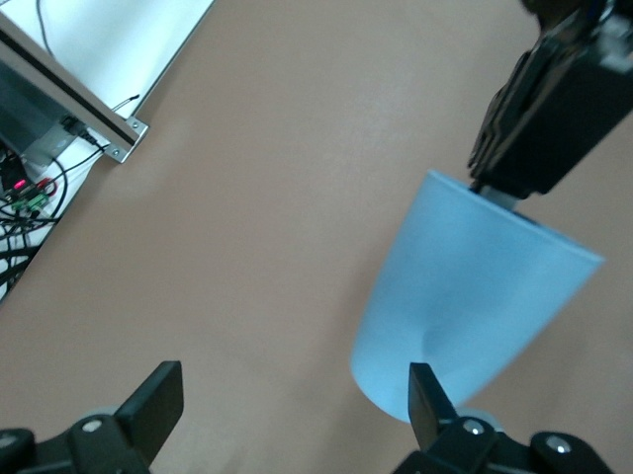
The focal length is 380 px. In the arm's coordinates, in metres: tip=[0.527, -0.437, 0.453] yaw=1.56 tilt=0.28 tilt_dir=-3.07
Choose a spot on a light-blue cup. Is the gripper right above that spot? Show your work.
Light-blue cup: pixel (476, 276)
Spot straight below the gripper: (321, 332)
Gap right in the picture ≈ 0.083 m
Gap up in the picture ≈ 0.046 m
Picture right, in the arm's axes = (cos(yaw), sin(yaw)) = (cos(1.56), sin(1.56)) = (0.011, 1.000)
Picture up, in the arm's axes = (-sin(yaw), cos(yaw)) = (-1.000, 0.011)
Move = gap right × picture right + gap up × picture up = 0.083 × (0.011, 1.000) + 0.046 × (-1.000, 0.011) = (-0.045, 0.084) m
New position = tip + move = (0.527, -0.437) + (-0.045, 0.084) = (0.482, -0.353) m
Length of the move = √((-0.045)² + 0.084²) = 0.095 m
Lined up (within 0.02 m)? 0.095 ≥ 0.02, so no
